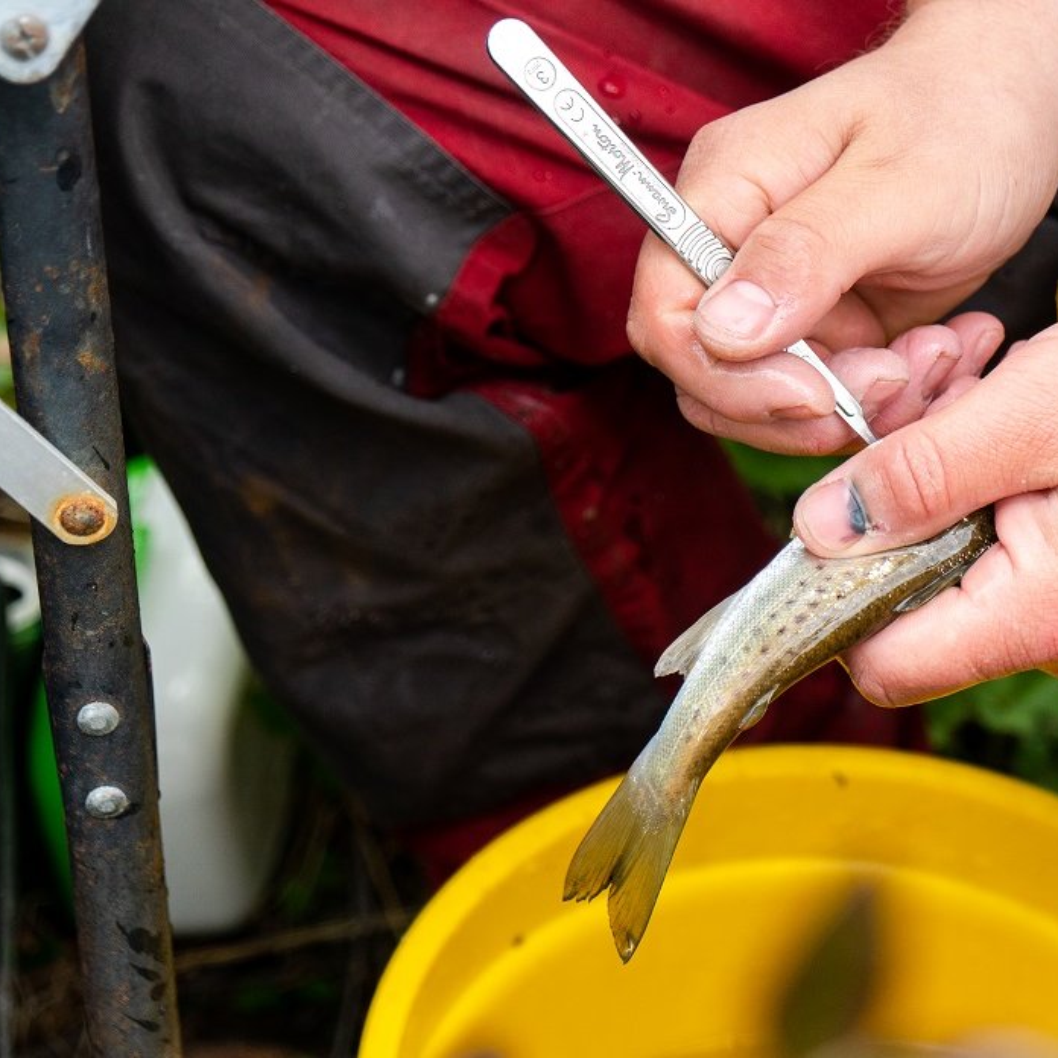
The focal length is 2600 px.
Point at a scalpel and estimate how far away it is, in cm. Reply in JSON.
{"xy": [633, 175], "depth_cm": 65.4}
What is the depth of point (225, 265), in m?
0.737
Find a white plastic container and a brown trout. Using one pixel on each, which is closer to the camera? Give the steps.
White plastic container: pixel (202, 728), depth ~ 89.9 cm
Brown trout: pixel (742, 690), depth ~ 66.4 cm
Comparison: 66.4 < 89.9
Closer to the camera: brown trout
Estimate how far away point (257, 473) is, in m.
0.781
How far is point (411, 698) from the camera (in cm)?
83.3
